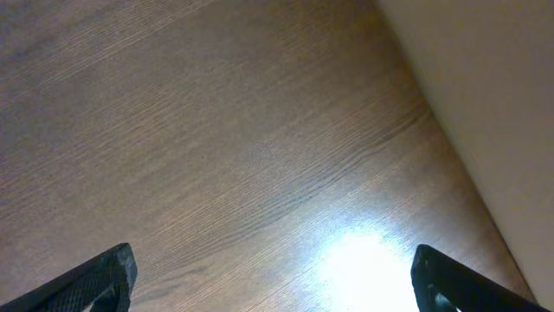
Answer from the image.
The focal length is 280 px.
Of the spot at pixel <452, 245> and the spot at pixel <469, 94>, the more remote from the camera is the spot at pixel <452, 245>.
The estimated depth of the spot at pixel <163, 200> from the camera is 13 in.
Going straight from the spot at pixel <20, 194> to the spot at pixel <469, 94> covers 21 in.
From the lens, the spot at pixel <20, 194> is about 12 in away.
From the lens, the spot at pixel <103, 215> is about 13 in away.
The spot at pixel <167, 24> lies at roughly 13 in from the camera.
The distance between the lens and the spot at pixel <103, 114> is 13 in.
